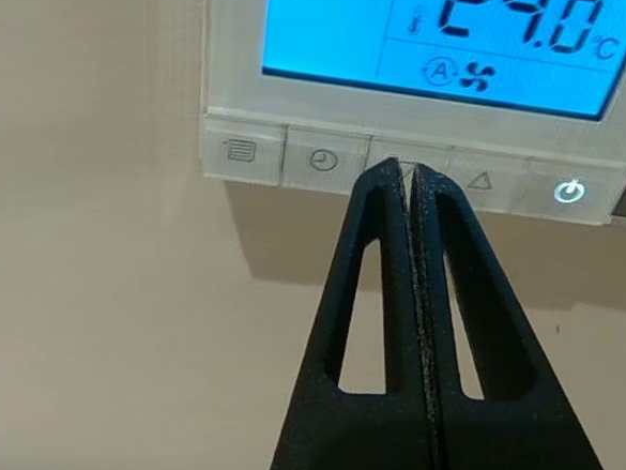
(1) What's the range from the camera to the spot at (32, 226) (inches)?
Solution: About 6.9 in
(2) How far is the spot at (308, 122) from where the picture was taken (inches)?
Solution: About 5.2 in
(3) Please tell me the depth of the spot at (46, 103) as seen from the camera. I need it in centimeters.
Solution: About 15.1 cm
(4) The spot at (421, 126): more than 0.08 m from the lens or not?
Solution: Yes
